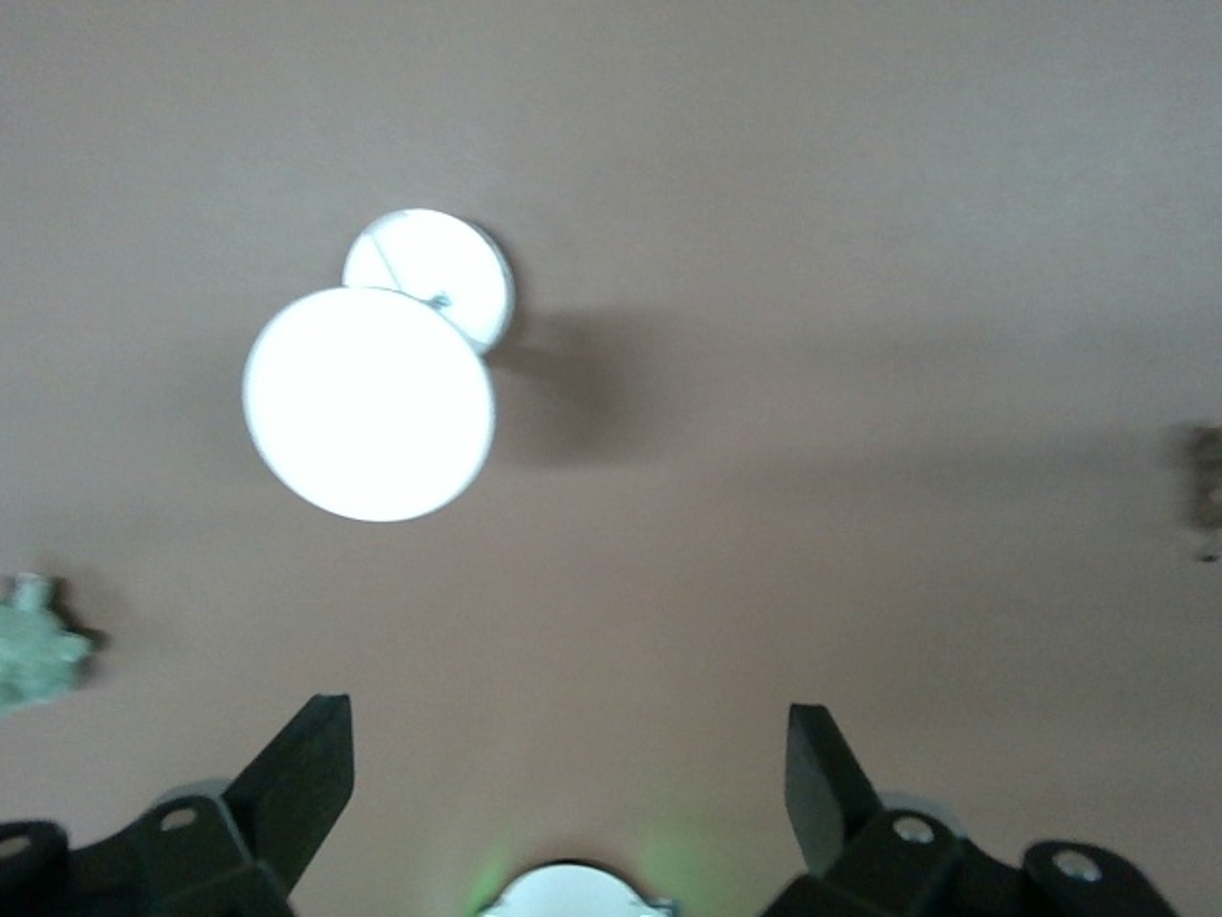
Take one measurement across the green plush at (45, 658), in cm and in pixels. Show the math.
Actual span: about 10.7 cm
Endpoints: (45, 579), (45, 702)
Span in the image = 702 - 579 = 123 px
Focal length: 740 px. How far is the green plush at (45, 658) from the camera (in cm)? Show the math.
Depth = focal length * actual span / span in the image = 740 * 10.7 / 123 = 64.4 cm
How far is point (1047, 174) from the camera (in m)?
0.530
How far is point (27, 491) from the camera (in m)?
0.626
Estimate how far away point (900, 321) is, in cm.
56.1
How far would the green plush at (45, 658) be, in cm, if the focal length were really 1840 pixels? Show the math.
Depth = focal length * actual span / span in the image = 1840 * 10.7 / 123 = 160.1 cm
